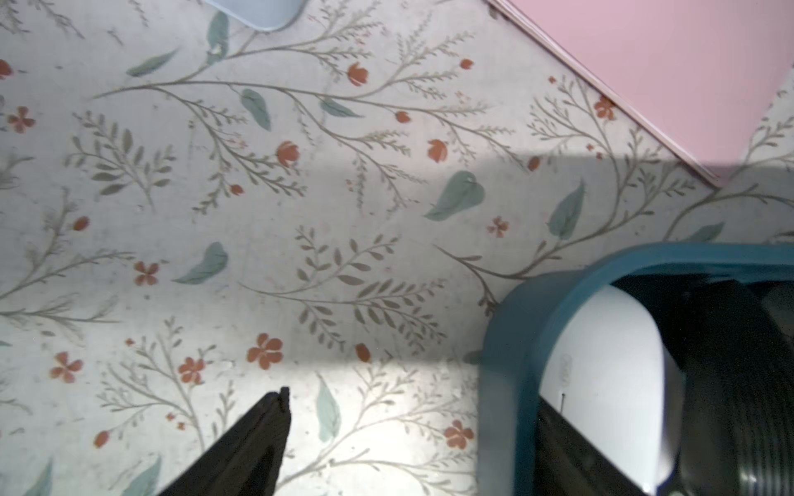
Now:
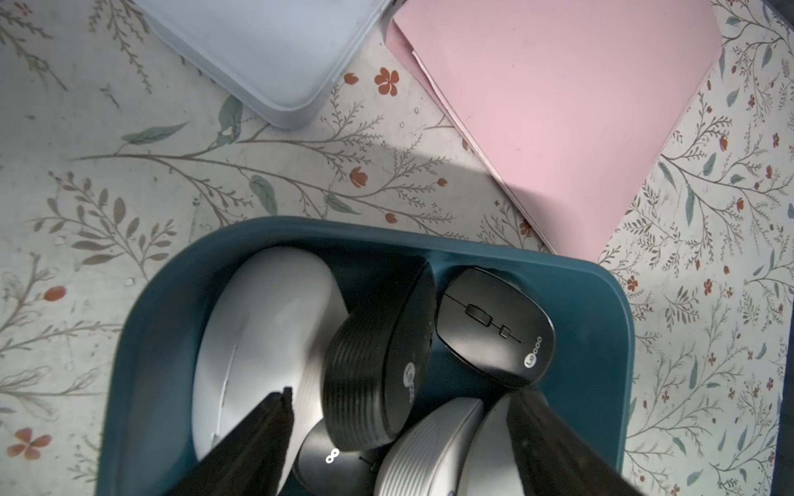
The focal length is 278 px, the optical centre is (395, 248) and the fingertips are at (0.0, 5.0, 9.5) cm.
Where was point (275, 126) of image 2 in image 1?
[262, 33]
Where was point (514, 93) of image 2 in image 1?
out of view
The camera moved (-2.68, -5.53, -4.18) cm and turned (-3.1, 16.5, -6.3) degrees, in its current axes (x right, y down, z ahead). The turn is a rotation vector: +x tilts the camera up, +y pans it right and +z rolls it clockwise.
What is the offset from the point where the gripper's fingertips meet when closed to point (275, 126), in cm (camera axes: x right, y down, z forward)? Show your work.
Same point in image 1: (262, 33)
Lens distortion: small
Corrected for the turn = (262, 33) rotated by (3.1, -16.5, 6.3) degrees = (168, -63)
Shift in y = -63 - 126 = -189 px
Pixels from centre = -63 - 248 = -311 px
Depth = (focal length * move down - pixels from centre * move ahead) / shift = (278 * (-5.53) - (-311) * (-4.18)) / (-189) = (-1537.34 - 1299.98) / (-189) = -2837.32 / (-189) = 15.0 cm
Right of the camera ~ -6.5 cm
Down from the camera ~ -6.1 cm
From the fingertips = (right, down, depth) - fingertips = (-6.5, -6.1, 15.0) - (0.0, 5.0, 9.5) = (-6.5, -11.1, 5.5) cm
Between the fingers? no
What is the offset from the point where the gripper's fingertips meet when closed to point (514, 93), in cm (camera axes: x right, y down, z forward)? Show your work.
Same point in image 1: out of view, so can't triangulate
Depth ~ 19.3 cm
Right of the camera ~ 8.2 cm
Down from the camera ~ -10.1 cm
From the fingertips = (right, down, depth) - fingertips = (8.2, -10.1, 19.3) - (0.0, 5.0, 9.5) = (8.2, -15.1, 9.8) cm
Between the fingers? no
